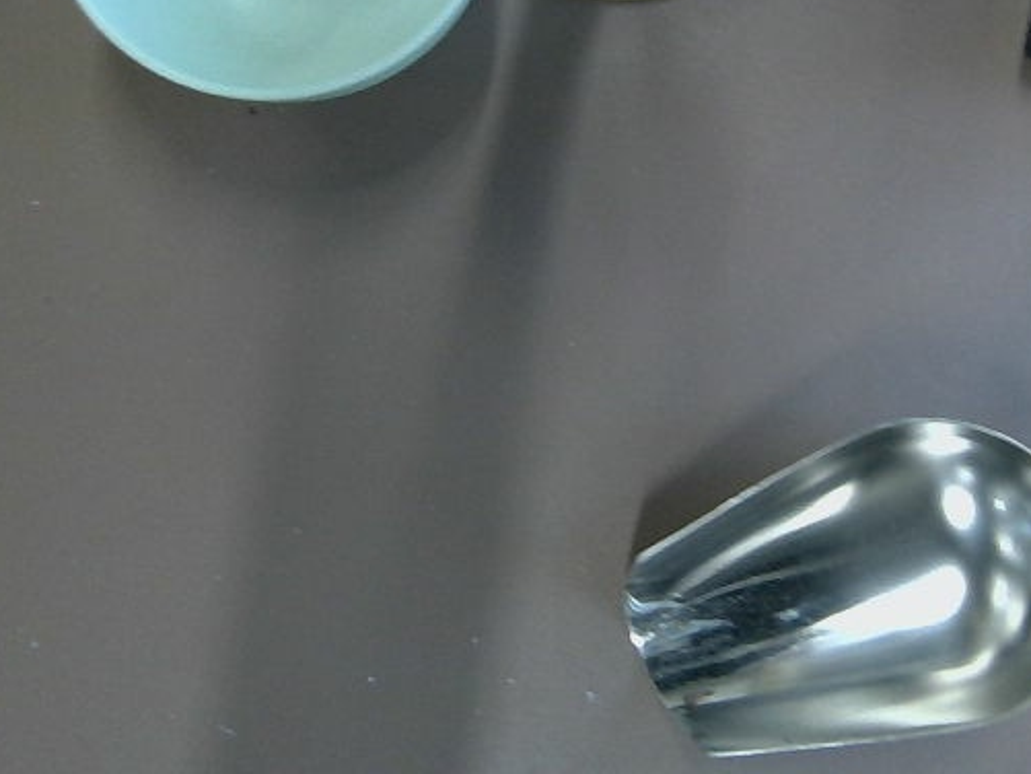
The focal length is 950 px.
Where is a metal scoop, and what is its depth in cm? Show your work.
Pixel: (904, 583)
Edge pixels: (945, 420), (985, 722)
Size in pixels = √((985 − 945)² + (722 − 420)²) = 305 px
Physical size ≈ 9.5 cm
Depth = focal length × physical size ÷ size in pixels = 950 × 9.5 ÷ 305 = 29.6 cm
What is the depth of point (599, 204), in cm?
33.3
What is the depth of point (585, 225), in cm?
33.3
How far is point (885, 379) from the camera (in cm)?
33.2
